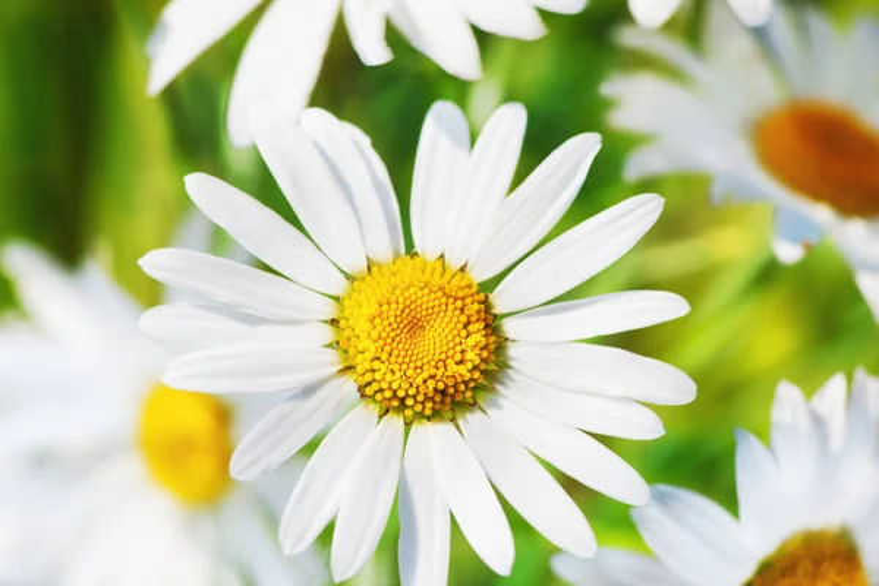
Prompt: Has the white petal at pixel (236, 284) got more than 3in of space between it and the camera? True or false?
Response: true

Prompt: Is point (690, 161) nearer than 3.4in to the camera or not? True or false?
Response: false

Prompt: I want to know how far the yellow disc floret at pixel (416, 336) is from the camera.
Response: about 6.2in

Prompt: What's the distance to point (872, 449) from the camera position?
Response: about 6.7in

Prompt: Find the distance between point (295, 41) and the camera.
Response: about 6.6in

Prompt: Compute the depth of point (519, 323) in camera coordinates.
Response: about 6.3in

